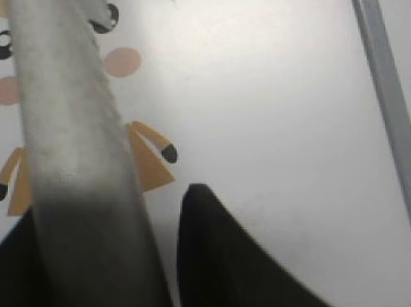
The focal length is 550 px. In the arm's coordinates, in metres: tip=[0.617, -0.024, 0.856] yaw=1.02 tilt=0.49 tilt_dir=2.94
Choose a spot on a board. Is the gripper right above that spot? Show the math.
Board: at (274, 36)
Spot straight below the gripper: (124, 231)
Gap right in the picture ≈ 0.041 m
Gap up in the picture ≈ 0.056 m
Picture right, in the arm's axes = (cos(yaw), sin(yaw)) = (cos(1.02), sin(1.02)) = (0.523, 0.852)
Picture up, in the arm's axes = (-sin(yaw), cos(yaw)) = (-0.852, 0.523)
Move = gap right * picture right + gap up * picture up = 0.041 * (0.523, 0.852) + 0.056 * (-0.852, 0.523) = (-0.026, 0.064) m
Goal = tip + move = (0.617, -0.024) + (-0.026, 0.064) = (0.591, 0.040) m
Length of the move = sqrt((-0.026)^2 + 0.064^2) = 0.069 m
Lined up (within 0.02 m)? 0.069 >= 0.02, so no
